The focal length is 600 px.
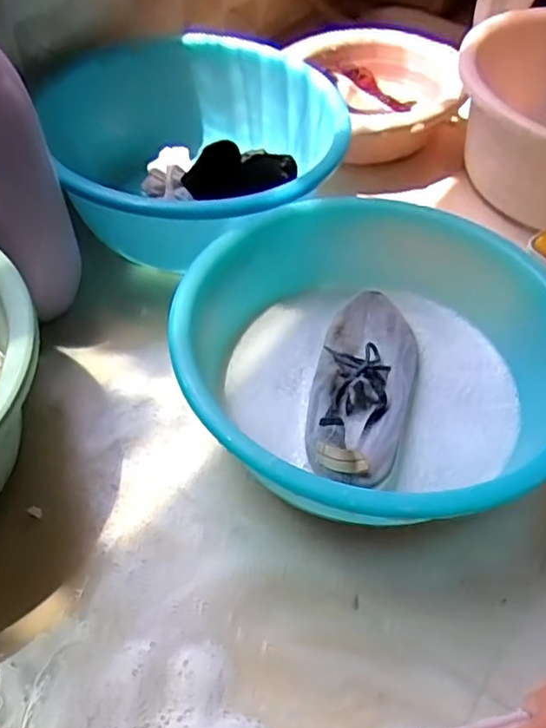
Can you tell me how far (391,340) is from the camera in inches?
25.57

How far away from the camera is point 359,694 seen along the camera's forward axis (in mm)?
456

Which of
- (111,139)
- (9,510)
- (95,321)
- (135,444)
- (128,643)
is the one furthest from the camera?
(111,139)

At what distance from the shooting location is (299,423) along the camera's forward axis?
58.4cm

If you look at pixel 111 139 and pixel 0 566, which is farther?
pixel 111 139

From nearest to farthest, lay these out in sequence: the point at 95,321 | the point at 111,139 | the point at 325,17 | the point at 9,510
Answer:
the point at 9,510 → the point at 95,321 → the point at 111,139 → the point at 325,17

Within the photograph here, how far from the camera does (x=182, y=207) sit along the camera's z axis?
0.66 metres

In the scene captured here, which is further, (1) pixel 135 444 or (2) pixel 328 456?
(1) pixel 135 444

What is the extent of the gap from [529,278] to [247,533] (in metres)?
0.37

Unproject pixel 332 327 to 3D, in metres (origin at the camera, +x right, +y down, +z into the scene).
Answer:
(0.063, -0.033, 0.661)

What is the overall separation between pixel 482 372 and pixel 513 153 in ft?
0.96

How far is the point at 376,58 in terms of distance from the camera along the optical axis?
1.02 m

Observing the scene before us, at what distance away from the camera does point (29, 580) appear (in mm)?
504

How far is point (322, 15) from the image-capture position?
1.13 meters

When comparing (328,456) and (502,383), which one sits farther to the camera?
(502,383)

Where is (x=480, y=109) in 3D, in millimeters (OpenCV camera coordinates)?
(256, -302, 826)

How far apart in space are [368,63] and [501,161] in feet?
1.09

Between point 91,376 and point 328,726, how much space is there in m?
0.44

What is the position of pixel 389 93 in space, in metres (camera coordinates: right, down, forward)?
(0.173, -0.388, 1.002)

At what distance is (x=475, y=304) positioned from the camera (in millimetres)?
679

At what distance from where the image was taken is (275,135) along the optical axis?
915 millimetres

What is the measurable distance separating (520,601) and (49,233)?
0.59 metres

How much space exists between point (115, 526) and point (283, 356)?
0.24m
